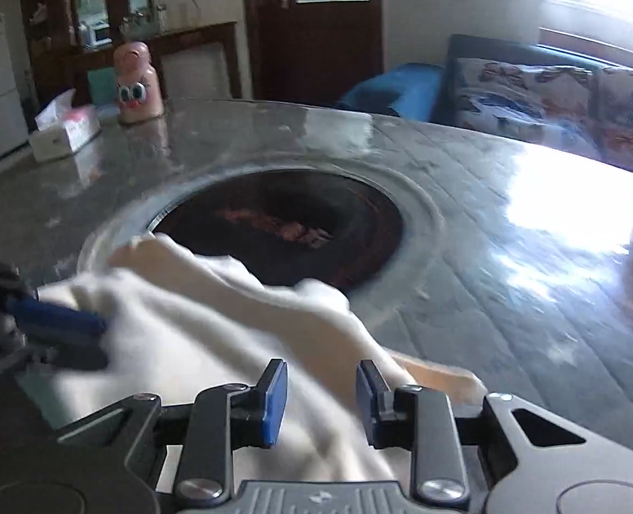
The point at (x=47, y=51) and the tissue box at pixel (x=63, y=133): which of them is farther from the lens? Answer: The point at (x=47, y=51).
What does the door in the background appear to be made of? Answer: Dark brown wood.
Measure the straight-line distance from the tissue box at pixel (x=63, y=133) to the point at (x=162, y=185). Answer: Approximately 0.291 m.
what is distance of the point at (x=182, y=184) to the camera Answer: Approximately 0.434 m.
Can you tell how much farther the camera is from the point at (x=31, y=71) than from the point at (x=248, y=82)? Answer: Approximately 0.906 m.
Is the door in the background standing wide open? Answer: No, it appears closed.
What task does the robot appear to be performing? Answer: Handling or folding a cloth.
